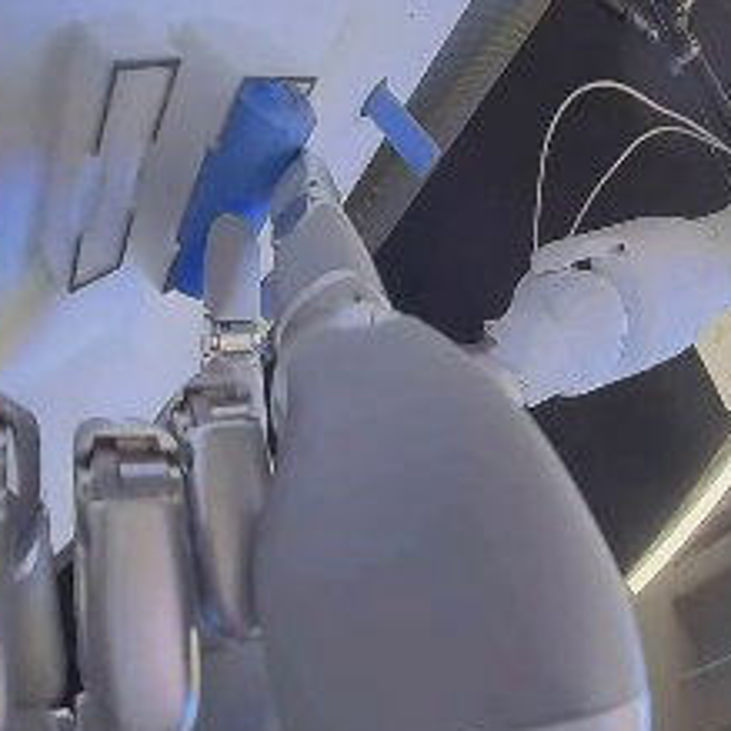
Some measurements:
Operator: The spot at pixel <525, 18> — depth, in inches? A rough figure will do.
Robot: Approximately 19 in.
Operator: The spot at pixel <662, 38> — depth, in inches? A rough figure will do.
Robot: It's roughly 21 in from the lens.
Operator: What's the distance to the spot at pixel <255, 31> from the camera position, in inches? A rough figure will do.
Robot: The depth is 5 in.
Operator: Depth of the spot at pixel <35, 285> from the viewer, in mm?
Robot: The camera is 103 mm from the spot at pixel <35, 285>.
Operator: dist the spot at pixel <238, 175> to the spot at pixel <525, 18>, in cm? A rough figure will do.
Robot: Just about 53 cm.
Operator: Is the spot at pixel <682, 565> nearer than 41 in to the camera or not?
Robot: no
